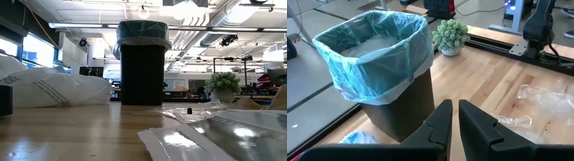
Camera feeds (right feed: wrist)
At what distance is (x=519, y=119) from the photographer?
19.12 inches

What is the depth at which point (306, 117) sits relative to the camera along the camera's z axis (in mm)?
1715

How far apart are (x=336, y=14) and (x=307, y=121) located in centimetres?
289.4

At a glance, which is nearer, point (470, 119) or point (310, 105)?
point (470, 119)

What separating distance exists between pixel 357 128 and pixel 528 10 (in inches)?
110.26

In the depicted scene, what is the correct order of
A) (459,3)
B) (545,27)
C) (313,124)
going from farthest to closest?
1. (459,3)
2. (313,124)
3. (545,27)

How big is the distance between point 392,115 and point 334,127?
0.887ft

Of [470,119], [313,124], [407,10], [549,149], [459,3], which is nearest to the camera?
[549,149]

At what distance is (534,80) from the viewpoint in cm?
58.8

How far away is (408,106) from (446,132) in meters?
0.350

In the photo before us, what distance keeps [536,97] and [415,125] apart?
37.6 centimetres

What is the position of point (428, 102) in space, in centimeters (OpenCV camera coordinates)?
(-0.4, 5.9, 48.2)

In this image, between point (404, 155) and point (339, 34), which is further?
point (339, 34)

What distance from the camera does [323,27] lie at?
130.56 inches

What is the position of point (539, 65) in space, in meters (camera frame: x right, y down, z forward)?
(0.396, -0.054, 0.631)

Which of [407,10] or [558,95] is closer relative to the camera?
[558,95]

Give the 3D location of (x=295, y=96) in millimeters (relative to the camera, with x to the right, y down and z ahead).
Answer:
(-1477, 180, 1984)

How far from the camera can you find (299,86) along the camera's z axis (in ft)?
6.944

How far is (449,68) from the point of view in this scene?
2.329 feet

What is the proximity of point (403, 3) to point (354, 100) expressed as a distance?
370.6 centimetres

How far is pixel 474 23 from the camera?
2.517 metres

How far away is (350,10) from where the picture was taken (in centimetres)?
387.6

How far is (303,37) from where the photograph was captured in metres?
3.165
